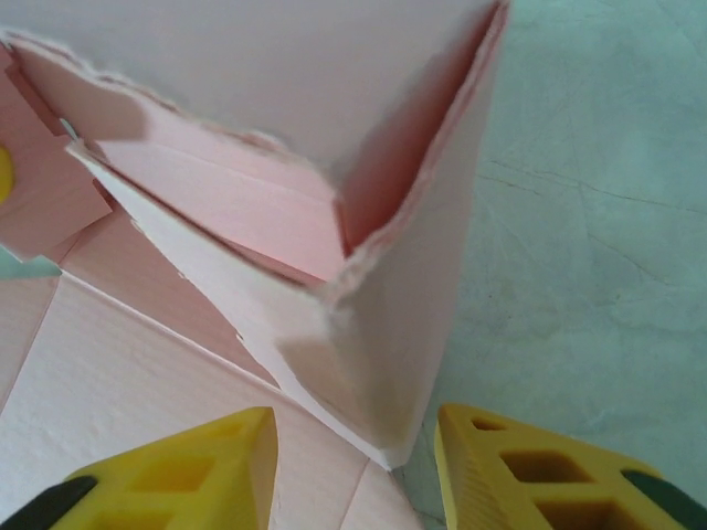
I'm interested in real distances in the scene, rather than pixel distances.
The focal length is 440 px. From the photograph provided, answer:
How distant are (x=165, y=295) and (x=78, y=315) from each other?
0.040 m

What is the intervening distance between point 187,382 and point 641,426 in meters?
0.149

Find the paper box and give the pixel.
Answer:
[376, 364]

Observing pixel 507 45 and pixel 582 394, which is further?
pixel 507 45

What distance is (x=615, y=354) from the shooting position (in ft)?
0.433

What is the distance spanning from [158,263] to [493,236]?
0.415ft

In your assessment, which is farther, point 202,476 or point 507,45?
point 507,45

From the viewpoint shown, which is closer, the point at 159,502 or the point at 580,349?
the point at 159,502

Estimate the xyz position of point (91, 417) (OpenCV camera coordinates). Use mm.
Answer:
(-99, 58, 165)

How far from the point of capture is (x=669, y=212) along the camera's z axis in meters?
0.137

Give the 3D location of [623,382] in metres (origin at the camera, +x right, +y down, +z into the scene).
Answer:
(0.083, 0.035, 0.130)

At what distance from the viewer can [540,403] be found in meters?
0.134

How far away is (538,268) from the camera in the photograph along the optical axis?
0.466 feet

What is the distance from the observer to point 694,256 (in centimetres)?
13.3

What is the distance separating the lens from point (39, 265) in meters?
0.182

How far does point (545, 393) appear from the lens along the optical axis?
13.4 centimetres

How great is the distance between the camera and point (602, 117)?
14.8 centimetres

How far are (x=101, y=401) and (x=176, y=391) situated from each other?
0.107 feet
